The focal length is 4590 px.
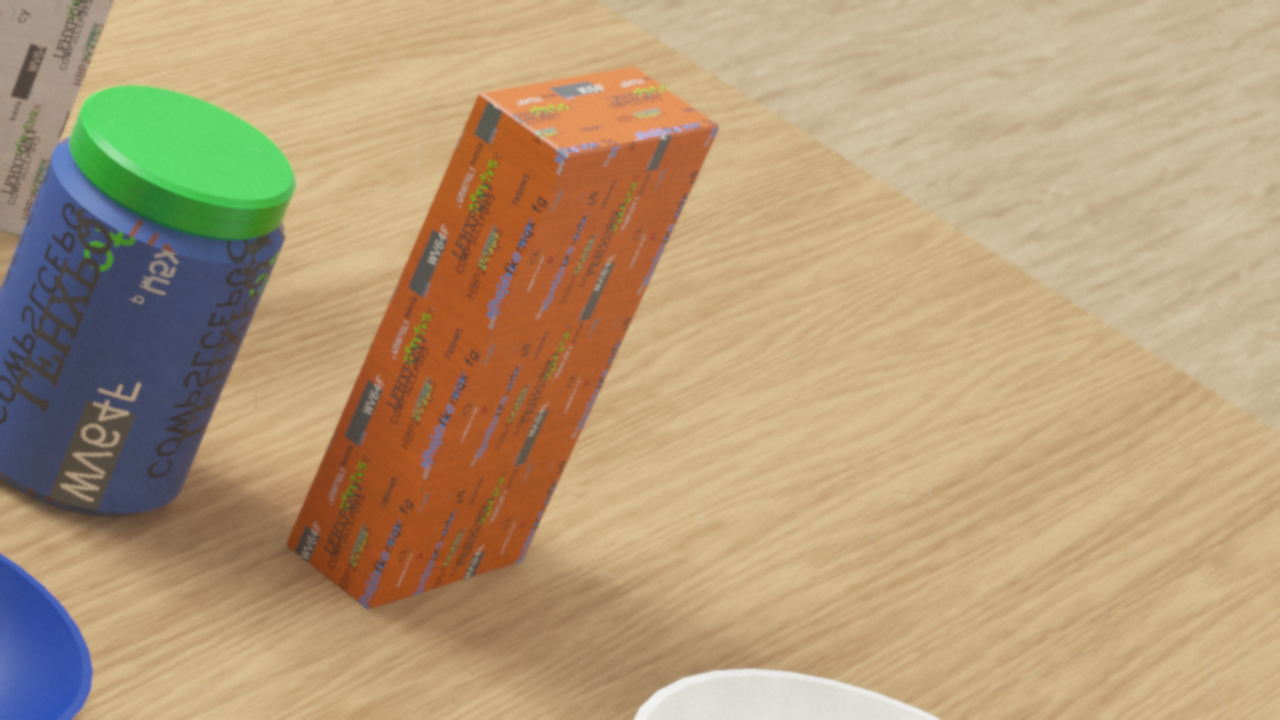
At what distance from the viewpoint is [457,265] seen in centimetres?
143.1

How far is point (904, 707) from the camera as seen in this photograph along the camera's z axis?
1478 millimetres

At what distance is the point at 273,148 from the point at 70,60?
14.8cm

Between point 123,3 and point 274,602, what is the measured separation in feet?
1.398

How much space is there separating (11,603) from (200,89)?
1.504 ft

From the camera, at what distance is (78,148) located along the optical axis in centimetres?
141.6

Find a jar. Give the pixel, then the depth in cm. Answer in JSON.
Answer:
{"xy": [133, 297], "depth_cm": 141.2}

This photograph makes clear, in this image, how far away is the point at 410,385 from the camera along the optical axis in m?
1.449

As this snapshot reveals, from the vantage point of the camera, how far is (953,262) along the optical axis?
191.7 cm

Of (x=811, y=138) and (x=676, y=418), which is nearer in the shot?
(x=676, y=418)

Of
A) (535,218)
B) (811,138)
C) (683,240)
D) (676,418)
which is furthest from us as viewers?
(811,138)

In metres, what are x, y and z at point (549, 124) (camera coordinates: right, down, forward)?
(-0.028, -0.073, 1.416)

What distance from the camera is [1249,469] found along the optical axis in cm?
185.2

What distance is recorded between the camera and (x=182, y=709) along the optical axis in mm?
1378

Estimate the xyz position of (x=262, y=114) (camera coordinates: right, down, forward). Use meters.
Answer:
(-0.146, -0.095, 1.771)

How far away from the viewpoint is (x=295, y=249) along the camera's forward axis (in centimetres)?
168.0

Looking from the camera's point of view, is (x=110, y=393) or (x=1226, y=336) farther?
(x=1226, y=336)

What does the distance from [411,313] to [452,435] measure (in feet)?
0.133
